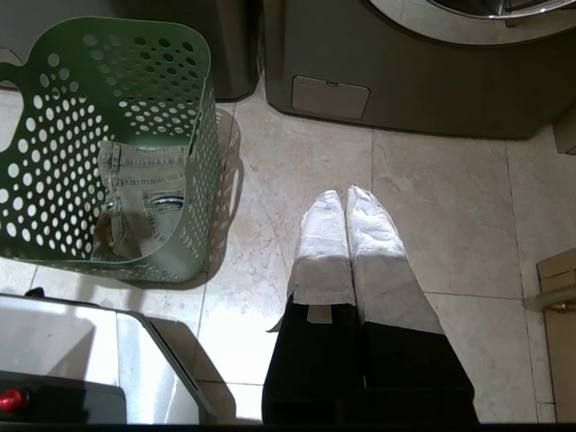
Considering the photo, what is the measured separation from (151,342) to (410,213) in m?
0.58

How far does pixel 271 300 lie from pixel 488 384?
1.472 feet

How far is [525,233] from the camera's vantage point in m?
0.83

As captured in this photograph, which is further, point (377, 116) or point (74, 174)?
point (377, 116)

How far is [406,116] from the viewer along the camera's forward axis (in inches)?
33.25

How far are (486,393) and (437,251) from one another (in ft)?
0.95

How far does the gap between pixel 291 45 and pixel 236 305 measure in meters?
0.50

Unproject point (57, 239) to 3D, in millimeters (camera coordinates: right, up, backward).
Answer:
(-377, -39, -657)

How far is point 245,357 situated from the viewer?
73.2 cm

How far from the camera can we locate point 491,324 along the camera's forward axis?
761 millimetres

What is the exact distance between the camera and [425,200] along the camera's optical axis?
2.794 ft

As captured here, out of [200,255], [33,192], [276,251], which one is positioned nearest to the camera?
[33,192]

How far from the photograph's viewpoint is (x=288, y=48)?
720mm

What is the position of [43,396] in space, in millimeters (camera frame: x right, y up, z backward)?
(-294, -218, -481)

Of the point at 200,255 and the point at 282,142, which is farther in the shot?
the point at 282,142

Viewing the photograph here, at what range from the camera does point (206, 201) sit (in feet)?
2.28

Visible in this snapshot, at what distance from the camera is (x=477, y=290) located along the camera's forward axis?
78.3 cm

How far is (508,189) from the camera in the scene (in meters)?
0.86

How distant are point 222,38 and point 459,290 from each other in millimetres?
686

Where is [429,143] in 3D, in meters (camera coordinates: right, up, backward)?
(0.334, 0.172, -0.901)

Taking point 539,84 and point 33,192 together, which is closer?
point 33,192

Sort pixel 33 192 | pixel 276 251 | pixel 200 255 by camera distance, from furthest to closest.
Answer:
pixel 276 251 → pixel 200 255 → pixel 33 192

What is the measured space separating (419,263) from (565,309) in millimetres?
285
